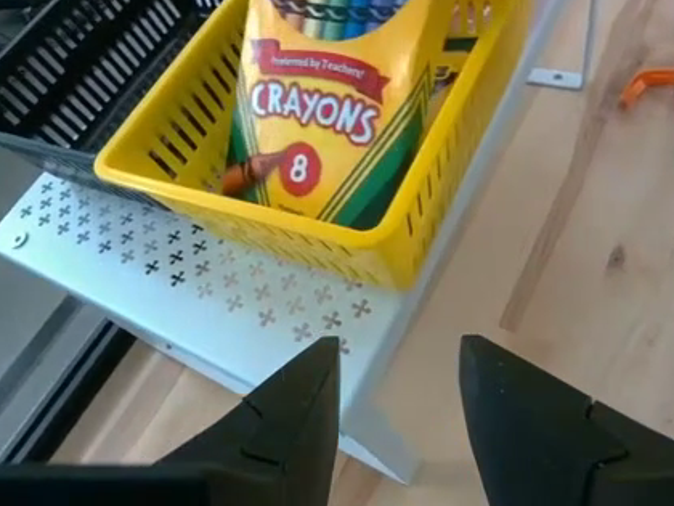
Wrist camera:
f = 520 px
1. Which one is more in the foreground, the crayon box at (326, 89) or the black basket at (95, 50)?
crayon box
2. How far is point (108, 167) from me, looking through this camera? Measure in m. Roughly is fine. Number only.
0.17
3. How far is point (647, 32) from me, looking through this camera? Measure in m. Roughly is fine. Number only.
0.39
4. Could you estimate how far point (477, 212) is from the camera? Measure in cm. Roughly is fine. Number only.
35
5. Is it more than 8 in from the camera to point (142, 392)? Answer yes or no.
yes
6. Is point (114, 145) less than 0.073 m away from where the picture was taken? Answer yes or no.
no
